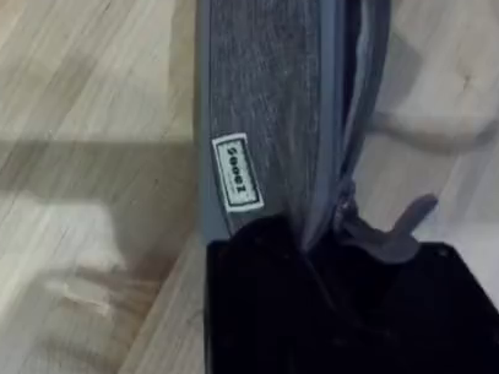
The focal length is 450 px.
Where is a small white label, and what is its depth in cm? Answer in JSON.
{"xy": [243, 200], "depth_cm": 19.6}
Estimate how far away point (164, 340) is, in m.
0.248
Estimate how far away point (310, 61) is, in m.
0.176
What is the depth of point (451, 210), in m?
0.295
